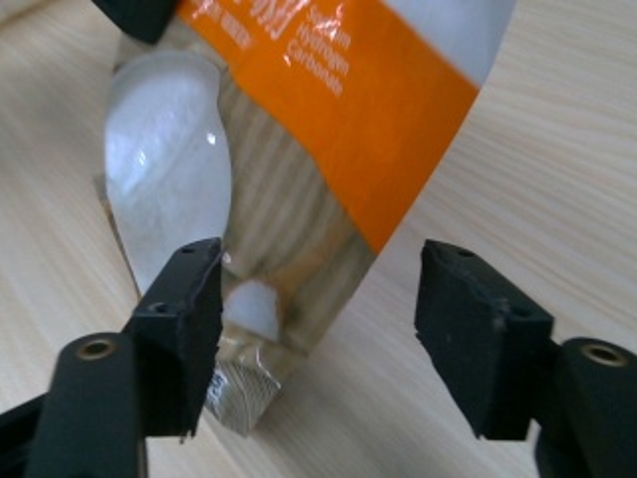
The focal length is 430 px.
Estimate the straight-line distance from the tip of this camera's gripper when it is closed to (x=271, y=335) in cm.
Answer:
2.7

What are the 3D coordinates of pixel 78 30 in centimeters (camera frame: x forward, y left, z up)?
(30.0, 17.6, 15.3)

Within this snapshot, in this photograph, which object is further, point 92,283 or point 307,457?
point 92,283

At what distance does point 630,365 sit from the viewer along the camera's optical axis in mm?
66

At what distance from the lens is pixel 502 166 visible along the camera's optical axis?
8.26 inches

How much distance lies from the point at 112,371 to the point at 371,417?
0.363ft

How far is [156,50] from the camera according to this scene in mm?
135

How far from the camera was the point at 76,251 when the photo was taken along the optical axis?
192 millimetres

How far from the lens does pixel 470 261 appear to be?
91mm

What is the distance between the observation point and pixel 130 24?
13.5cm

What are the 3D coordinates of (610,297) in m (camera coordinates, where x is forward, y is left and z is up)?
(0.173, -0.109, -0.022)

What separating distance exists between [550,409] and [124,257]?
6.75 inches

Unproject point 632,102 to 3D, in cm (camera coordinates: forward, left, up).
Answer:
(23.0, -15.5, 6.8)

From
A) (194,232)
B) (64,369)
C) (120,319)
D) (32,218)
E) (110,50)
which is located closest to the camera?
(64,369)

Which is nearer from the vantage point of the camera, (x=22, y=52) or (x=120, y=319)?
(x=120, y=319)

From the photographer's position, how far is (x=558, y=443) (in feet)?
0.224

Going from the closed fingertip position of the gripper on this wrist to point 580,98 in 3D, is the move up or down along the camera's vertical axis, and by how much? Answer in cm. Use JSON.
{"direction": "up", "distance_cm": 7.8}

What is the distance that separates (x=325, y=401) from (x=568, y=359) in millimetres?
100

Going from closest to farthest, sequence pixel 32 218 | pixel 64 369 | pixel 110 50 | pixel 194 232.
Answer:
1. pixel 64 369
2. pixel 194 232
3. pixel 32 218
4. pixel 110 50

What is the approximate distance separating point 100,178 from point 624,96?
0.889 feet

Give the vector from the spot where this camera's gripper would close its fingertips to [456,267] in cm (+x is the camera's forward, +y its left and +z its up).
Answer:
(-2.4, -2.9, 0.1)

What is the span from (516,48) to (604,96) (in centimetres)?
5.5

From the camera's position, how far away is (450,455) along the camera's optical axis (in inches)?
5.66

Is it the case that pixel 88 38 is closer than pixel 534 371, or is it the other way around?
pixel 534 371

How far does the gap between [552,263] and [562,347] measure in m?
0.124

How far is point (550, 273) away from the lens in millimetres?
179

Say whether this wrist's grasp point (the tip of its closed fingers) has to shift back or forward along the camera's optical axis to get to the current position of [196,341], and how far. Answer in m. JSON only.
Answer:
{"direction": "back", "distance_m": 0.038}
